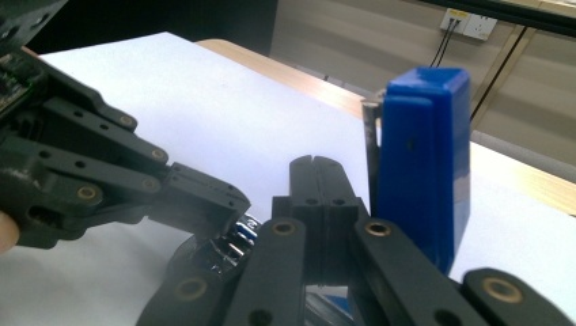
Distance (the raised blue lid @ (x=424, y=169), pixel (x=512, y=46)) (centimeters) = 133.4
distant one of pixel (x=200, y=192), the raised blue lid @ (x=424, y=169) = pixel (x=200, y=192)
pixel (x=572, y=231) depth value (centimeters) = 21.8
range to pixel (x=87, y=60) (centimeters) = 34.1
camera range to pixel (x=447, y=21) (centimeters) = 111.4
